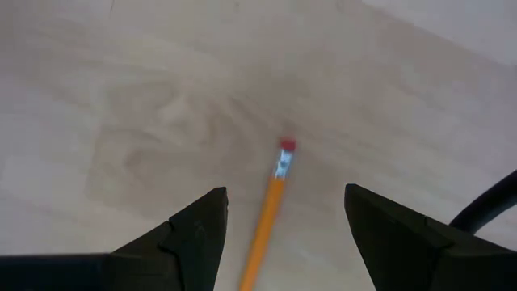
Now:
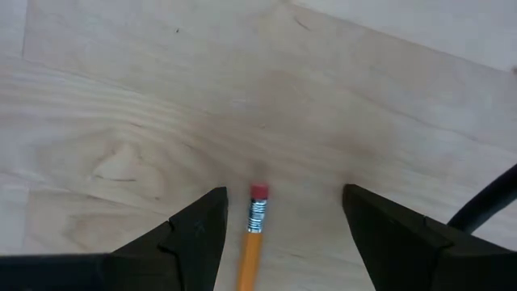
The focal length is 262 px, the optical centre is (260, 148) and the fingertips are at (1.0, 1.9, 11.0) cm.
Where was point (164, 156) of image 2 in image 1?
[212, 107]
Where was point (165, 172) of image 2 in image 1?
[211, 121]
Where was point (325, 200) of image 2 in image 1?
[341, 160]
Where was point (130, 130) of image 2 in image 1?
[187, 83]
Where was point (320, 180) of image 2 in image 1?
[338, 142]
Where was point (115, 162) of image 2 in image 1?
[172, 109]
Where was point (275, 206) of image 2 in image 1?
[299, 159]
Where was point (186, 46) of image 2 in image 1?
[241, 20]
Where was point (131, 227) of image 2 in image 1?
[179, 164]
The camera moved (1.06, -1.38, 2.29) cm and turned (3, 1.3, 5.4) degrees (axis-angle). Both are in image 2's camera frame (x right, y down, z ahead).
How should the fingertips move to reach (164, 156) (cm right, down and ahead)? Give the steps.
Match in image 1: (212, 107)
Lens distortion: small
With the camera's turn undone = (212, 107) rotated by (-3, -1.3, -5.4) degrees = (203, 126)
Parallax in x = 203 − 164 = 39 px
Pixels from centre = 203 − 260 = -57 px
Depth = (focal length × move right − pixels from centre × move ahead) ÷ parallax = (262 × 1.06 − (-57) × 2.29) ÷ 39 = (277.72 − (-130.53)) ÷ 39 = 408.25 ÷ 39 = 10.5 cm
Right of the camera = (x − centre x) × depth ÷ focal length = (164 − 260) × 10.5 ÷ 262 = -3.8 cm
Down from the camera = (y − centre y) × depth ÷ focal length = (156 − 148) × 10.5 ÷ 262 = 0.3 cm
Offset = (right, down, depth) − fingertips = (-3.8, 0.3, 10.5) − (1.0, 1.9, 11.0) = (-4.8, -1.6, -0.5) cm
Would closing now pinch that exact spot? maybe
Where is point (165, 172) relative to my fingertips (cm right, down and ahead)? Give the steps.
Match in image 1: (211, 121)
Lens distortion: small
With the camera's turn undone = (211, 121) rotated by (-3, -1.3, -5.4) degrees = (203, 140)
Parallax in x = 203 − 165 = 38 px
Pixels from centre = 203 − 260 = -57 px
Depth = (focal length × move right − pixels from centre × move ahead) ÷ parallax = (262 × 1.06 − (-57) × 2.29) ÷ 38 = (277.72 − (-130.53)) ÷ 38 = 408.25 ÷ 38 = 10.7 cm
Right of the camera = (x − centre x) × depth ÷ focal length = (165 − 260) × 10.7 ÷ 262 = -3.9 cm
Down from the camera = (y − centre y) × depth ÷ focal length = (172 − 148) × 10.7 ÷ 262 = 1.0 cm
Offset = (right, down, depth) − fingertips = (-3.9, 1.0, 10.7) − (1.0, 1.9, 11.0) = (-4.9, -0.9, -0.3) cm
Would closing now pinch that exact spot? maybe
